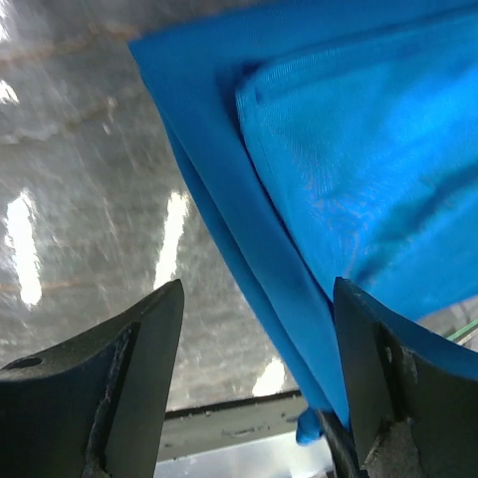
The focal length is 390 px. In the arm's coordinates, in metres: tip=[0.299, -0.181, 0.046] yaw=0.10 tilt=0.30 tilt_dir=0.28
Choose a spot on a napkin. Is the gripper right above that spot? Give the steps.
Napkin: pixel (385, 149)
Spot straight below the gripper: (248, 264)
Offset right in the image ≈ 0.065 m
Offset up in the image ≈ 0.030 m
Image right, in the arm's axes = (cos(yaw), sin(yaw)) = (cos(0.10), sin(0.10)) = (0.995, 0.100)
Image up, in the arm's axes = (-sin(yaw), cos(yaw)) = (-0.100, 0.995)
Move = offset right * image right + offset up * image up = 0.065 * (0.995, 0.100) + 0.030 * (-0.100, 0.995) = (0.062, 0.036) m
New position = tip + move = (0.299, -0.181) + (0.062, 0.036) = (0.361, -0.145) m
Length of the move = sqrt(0.062^2 + 0.036^2) = 0.072 m
Lined up (within 0.02 m)? 0.072 >= 0.02, so no
